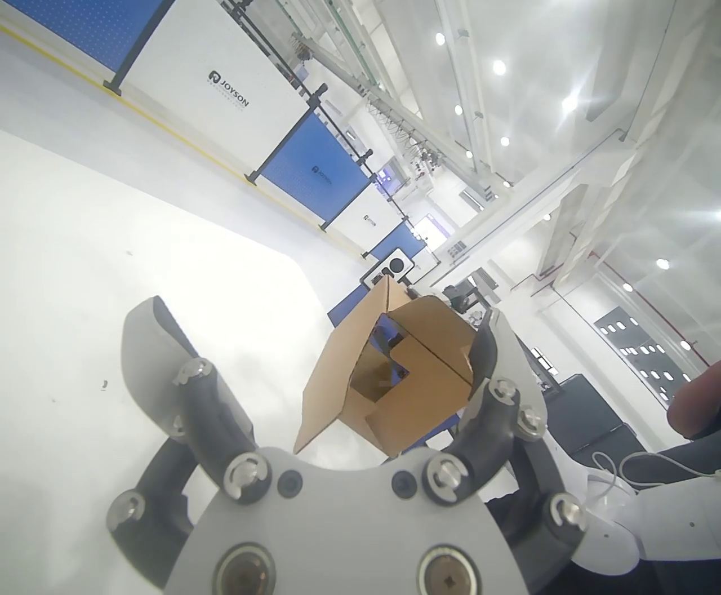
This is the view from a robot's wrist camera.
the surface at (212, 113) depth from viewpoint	258.2 cm
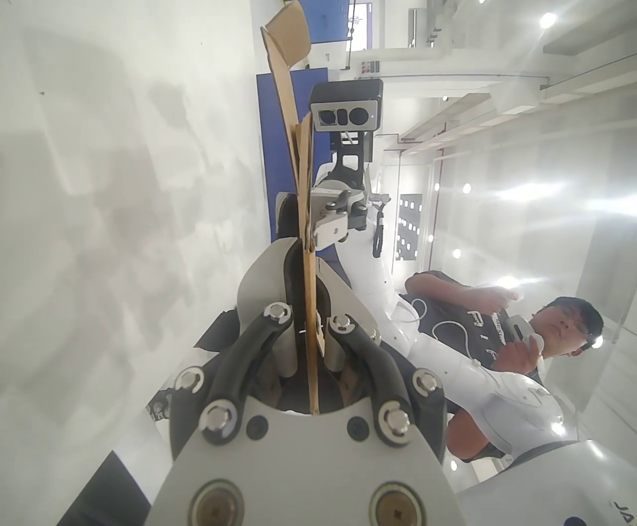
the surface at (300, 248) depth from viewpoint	13.0 cm
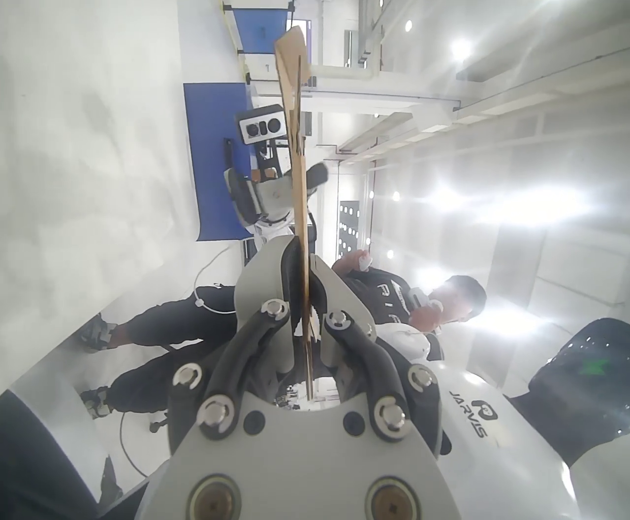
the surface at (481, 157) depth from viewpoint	509.0 cm
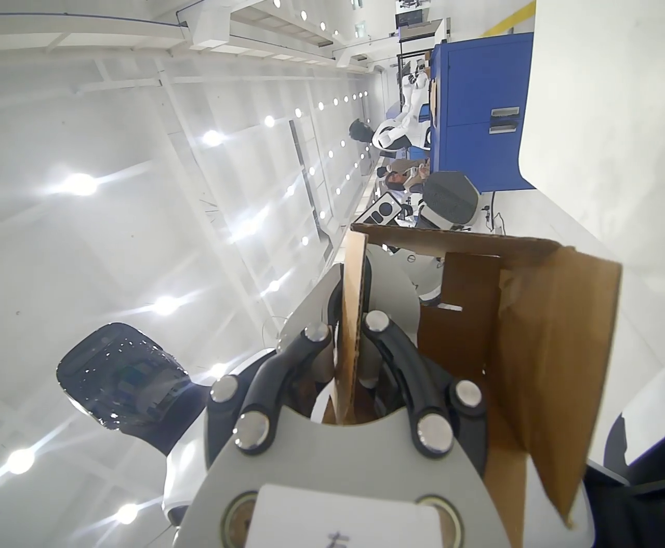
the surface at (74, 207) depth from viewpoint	288.1 cm
